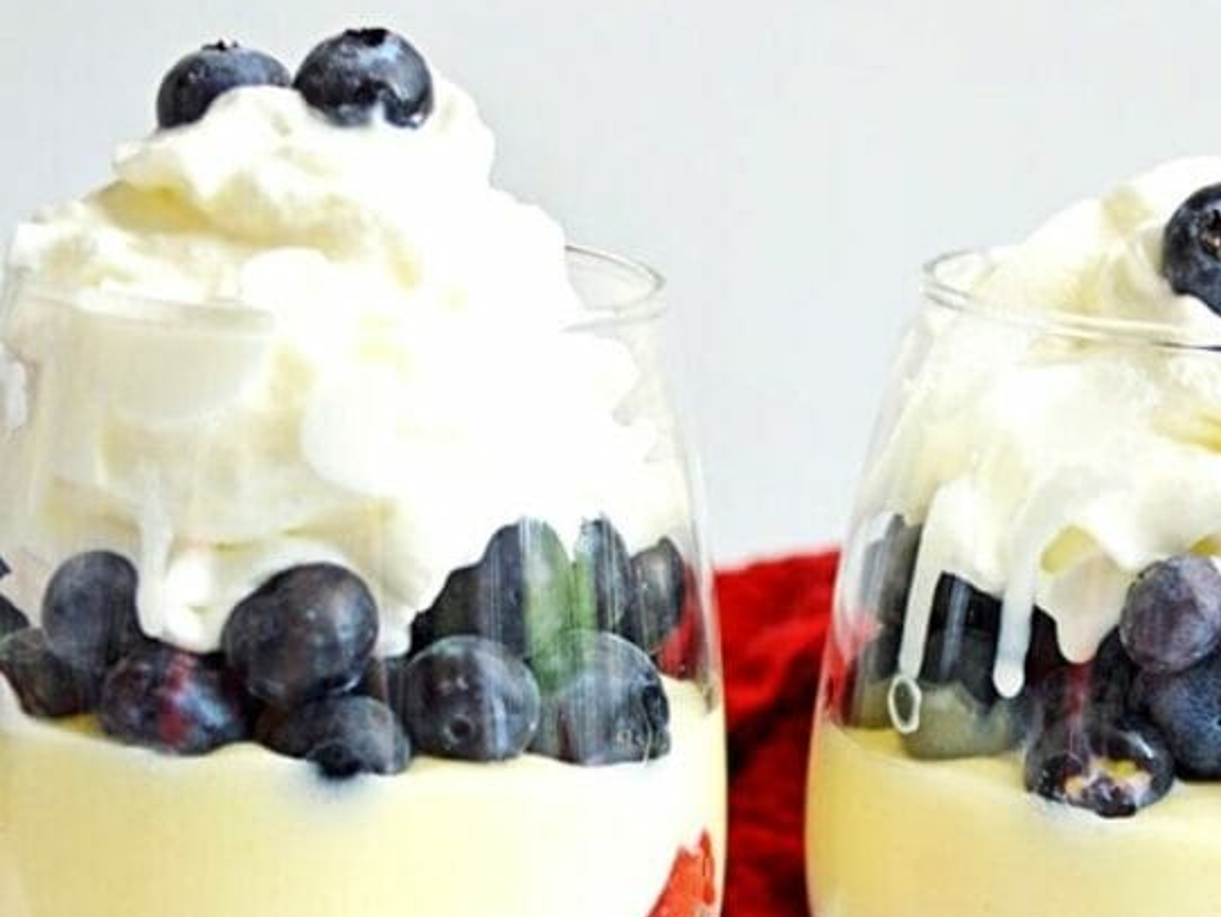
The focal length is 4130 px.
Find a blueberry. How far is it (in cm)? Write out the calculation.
Pixel: (302, 634)
Endpoints: (235, 670), (370, 595)
Size in the image = √((370 − 235)² + (670 − 595)²) = 154 px
True size ≈ 1.6 cm
Depth = focal length × true size ÷ size in the image = 4130 × 1.6 ÷ 154 = 42.9 cm
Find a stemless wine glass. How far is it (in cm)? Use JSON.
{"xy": [1152, 796], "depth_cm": 46.6}
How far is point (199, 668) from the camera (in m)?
0.439
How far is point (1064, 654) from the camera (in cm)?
46.8
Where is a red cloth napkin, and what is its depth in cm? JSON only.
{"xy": [771, 771], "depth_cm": 63.2}
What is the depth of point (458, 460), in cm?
44.4
